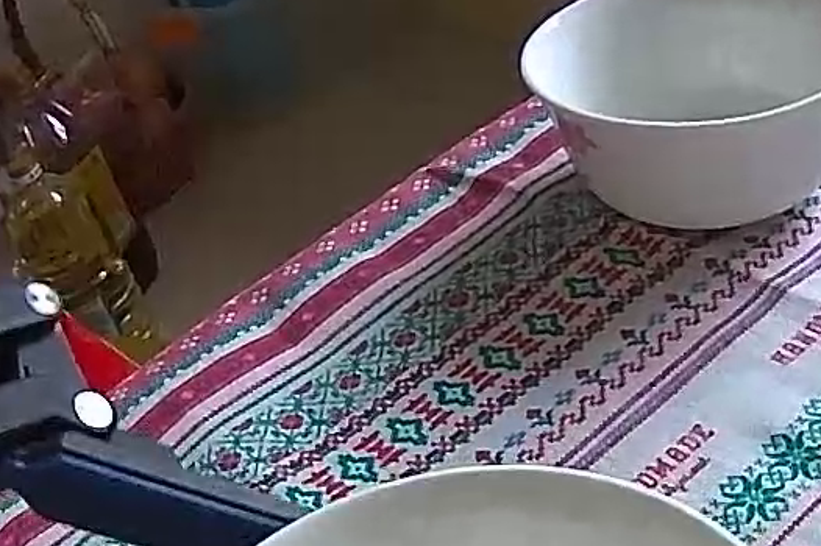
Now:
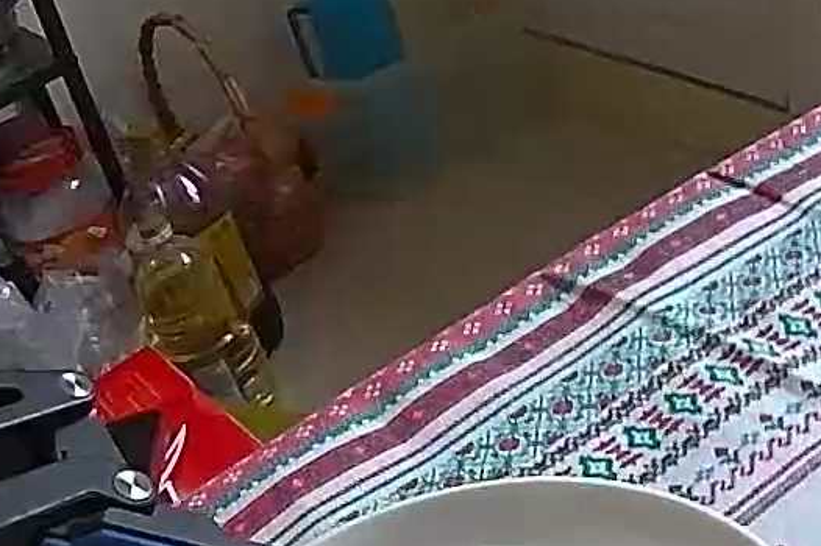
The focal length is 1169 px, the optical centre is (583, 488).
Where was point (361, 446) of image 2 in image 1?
[250, 354]
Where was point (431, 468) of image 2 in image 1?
[326, 370]
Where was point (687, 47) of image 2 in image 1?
out of view
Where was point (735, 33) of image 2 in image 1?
out of view
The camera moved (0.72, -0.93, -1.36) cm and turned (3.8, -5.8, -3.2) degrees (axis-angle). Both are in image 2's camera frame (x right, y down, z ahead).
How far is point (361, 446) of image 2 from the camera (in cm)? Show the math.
Match in image 1: (250, 354)
Lens distortion: too large to triangulate
Depth by eye ≈ 37.9 cm
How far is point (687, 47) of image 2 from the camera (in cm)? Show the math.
Match in image 1: out of view, so can't triangulate
Depth by eye ≈ 147.5 cm
